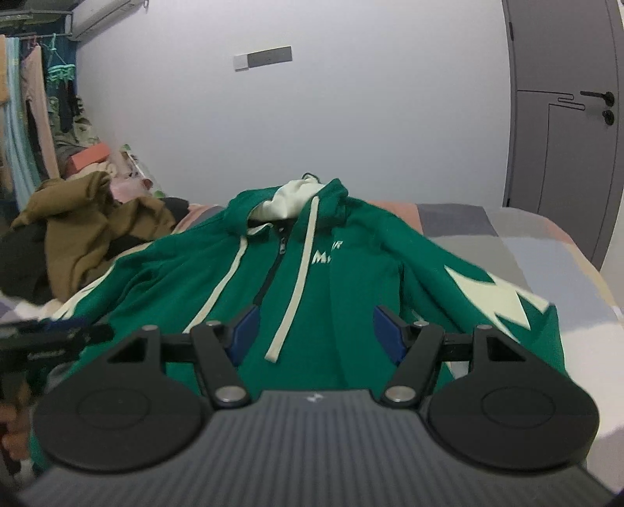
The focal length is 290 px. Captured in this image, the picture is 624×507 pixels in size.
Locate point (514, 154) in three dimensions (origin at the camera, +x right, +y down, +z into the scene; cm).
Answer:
(121.3, -54.3, 142.8)

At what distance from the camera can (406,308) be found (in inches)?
14.29

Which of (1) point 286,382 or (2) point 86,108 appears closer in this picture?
(1) point 286,382

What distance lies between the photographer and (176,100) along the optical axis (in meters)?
1.58

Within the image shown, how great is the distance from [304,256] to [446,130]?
141.7 centimetres

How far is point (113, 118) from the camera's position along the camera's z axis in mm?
1657

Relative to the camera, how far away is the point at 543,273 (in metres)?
0.43

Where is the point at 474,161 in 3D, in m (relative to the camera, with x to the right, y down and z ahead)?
(0.949, -0.490, 1.531)

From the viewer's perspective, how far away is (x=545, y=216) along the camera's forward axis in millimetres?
1151

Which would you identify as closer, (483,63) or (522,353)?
(522,353)

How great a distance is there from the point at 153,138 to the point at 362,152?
1.44 metres

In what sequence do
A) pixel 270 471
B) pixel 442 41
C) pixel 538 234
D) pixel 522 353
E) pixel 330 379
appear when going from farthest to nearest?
pixel 442 41
pixel 538 234
pixel 330 379
pixel 522 353
pixel 270 471

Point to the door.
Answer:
(564, 149)

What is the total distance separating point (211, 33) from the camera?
1361 mm

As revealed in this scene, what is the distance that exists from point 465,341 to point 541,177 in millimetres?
1597

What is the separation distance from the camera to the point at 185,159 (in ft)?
5.80

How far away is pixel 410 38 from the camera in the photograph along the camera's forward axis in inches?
49.82

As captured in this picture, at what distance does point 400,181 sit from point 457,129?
1.579 feet
